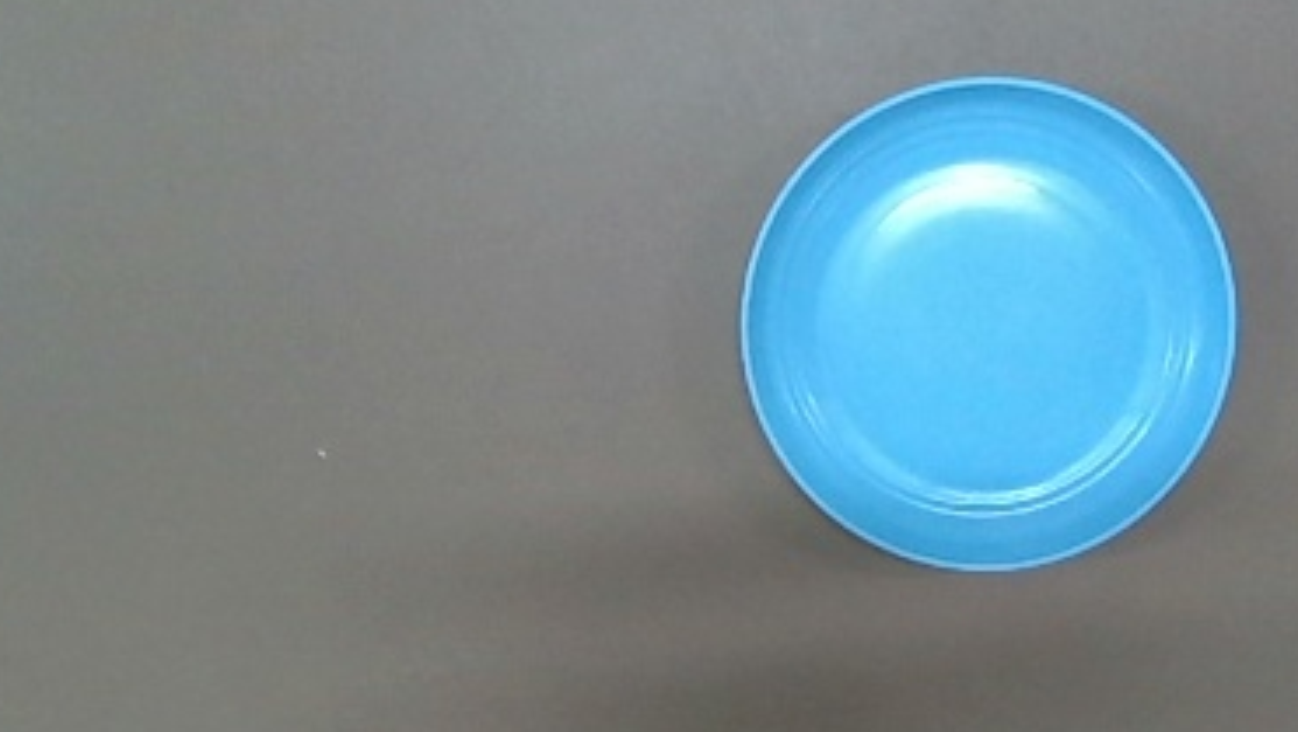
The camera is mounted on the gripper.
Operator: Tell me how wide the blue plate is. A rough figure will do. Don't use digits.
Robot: one hundred ninety-nine millimetres
